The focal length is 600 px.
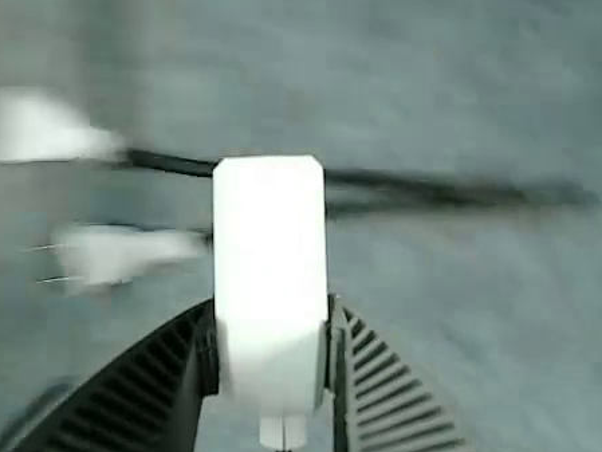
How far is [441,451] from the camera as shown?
8.7cm

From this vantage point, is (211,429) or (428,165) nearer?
(428,165)

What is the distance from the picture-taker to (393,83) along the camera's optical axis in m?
0.188

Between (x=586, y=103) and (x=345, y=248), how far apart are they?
8.6 centimetres

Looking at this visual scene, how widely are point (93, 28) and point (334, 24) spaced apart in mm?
73

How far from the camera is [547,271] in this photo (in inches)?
8.40

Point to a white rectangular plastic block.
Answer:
(268, 275)

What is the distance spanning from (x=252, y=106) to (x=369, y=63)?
1.50 inches

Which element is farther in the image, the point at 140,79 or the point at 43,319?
the point at 43,319

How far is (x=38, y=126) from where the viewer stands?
0.194 meters

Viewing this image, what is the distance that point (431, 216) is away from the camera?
205 mm

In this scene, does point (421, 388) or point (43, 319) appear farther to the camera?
point (43, 319)

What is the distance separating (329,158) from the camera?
0.197 meters

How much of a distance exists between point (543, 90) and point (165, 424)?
0.153 meters

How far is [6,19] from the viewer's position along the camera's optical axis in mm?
182

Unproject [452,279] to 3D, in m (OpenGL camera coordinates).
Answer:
(0.052, -0.019, -0.214)

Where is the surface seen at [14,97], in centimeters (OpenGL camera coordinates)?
(-9.2, 4.1, -19.0)

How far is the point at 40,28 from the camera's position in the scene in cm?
18.3
